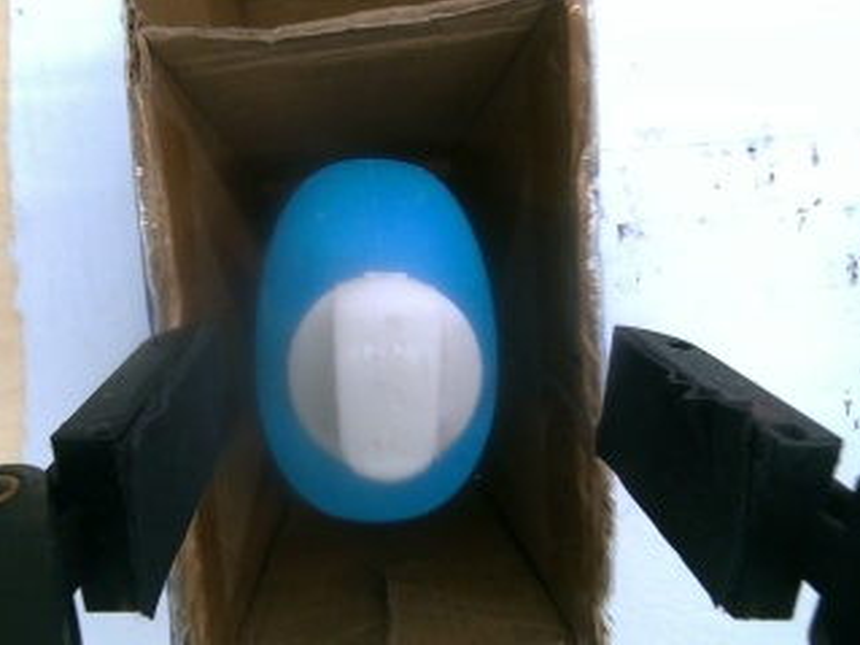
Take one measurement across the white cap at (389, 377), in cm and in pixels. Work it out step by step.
Real size ≈ 3.1 cm
Opposite edges: (316, 304), (451, 439)
Apparent size = √((451 − 316)² + (439 − 304)²) = 191 px
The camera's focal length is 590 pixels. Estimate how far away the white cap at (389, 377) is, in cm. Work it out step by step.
Depth = focal length × real size / apparent size = 590 × 3.1 / 191 = 9.6 cm
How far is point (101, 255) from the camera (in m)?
0.299
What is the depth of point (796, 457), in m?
0.064
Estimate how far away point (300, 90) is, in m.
0.160
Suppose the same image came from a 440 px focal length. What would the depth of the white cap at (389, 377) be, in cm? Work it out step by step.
Depth = focal length × real size / apparent size = 440 × 3.1 / 191 = 7.1 cm
